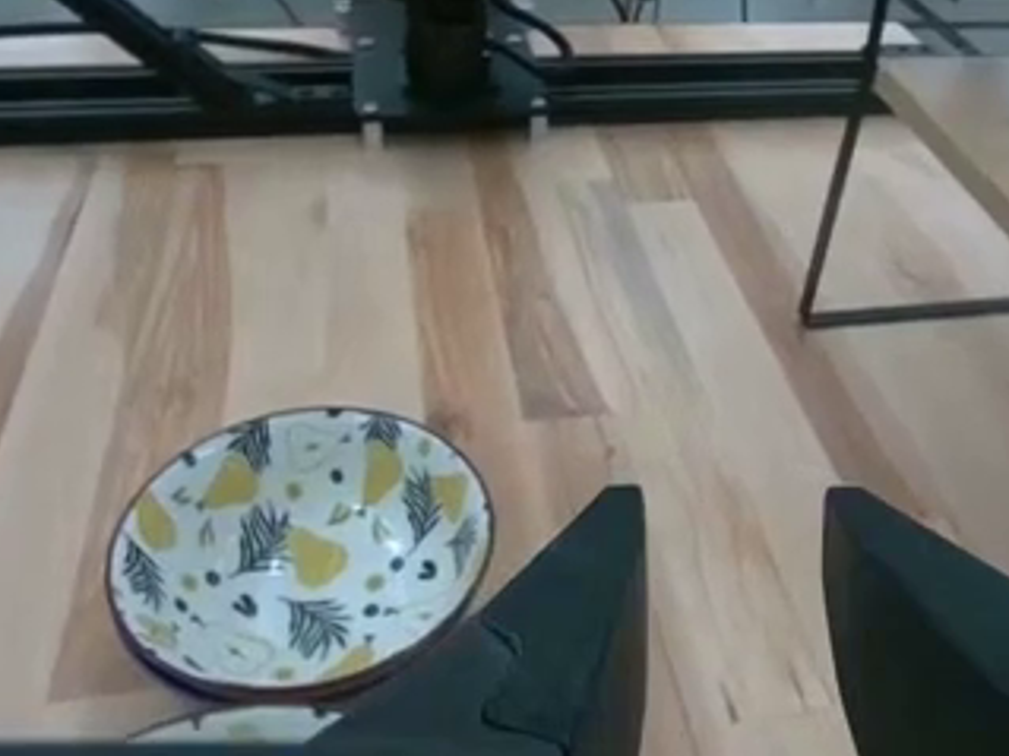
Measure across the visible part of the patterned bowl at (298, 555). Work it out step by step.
Physical span: about 12.0 cm
Opposite edges: (109, 553), (488, 553)
Span in the image = 488 - 109 = 379 px
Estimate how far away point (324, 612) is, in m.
0.368
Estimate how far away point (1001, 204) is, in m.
0.373
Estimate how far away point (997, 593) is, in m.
0.079
